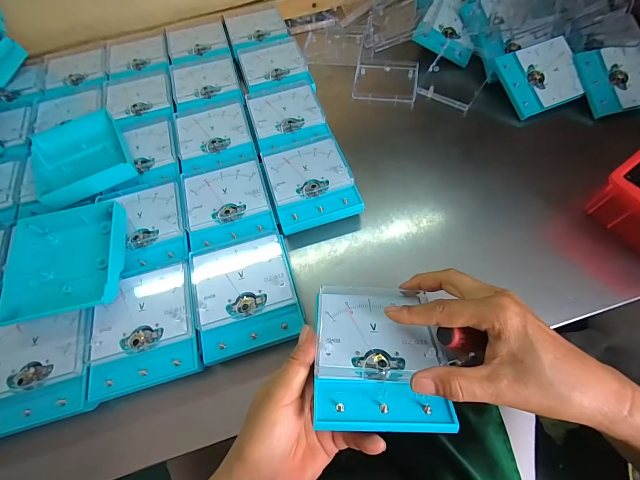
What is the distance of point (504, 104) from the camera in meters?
0.454

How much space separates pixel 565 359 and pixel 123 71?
660 millimetres

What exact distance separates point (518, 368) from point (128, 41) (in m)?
0.693

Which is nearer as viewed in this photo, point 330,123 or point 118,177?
point 118,177

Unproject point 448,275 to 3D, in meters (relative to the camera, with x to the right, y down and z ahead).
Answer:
(0.107, 0.029, 0.257)

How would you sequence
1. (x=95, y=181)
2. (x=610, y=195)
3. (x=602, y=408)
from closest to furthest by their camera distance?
(x=602, y=408)
(x=610, y=195)
(x=95, y=181)

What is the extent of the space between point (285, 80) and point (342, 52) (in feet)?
0.487

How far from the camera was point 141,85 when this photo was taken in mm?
473

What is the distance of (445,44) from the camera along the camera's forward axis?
477mm

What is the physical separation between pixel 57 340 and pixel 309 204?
28.4cm

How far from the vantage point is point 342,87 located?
49.4 cm

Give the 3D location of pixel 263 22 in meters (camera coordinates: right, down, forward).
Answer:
(-0.098, -0.375, 0.530)

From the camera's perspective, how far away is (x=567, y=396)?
184 millimetres

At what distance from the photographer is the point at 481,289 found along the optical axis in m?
0.239

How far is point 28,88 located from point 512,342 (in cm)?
72.1

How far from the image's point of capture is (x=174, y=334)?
0.293 meters

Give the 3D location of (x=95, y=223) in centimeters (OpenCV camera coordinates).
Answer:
(-25.1, -1.8, 34.3)

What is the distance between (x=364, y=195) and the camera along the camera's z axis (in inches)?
15.54

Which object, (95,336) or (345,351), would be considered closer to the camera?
(345,351)

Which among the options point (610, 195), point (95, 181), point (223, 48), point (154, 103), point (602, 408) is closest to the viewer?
point (602, 408)

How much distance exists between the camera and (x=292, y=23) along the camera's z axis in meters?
0.576

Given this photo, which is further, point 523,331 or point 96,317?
point 96,317

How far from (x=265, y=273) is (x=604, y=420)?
0.273 m
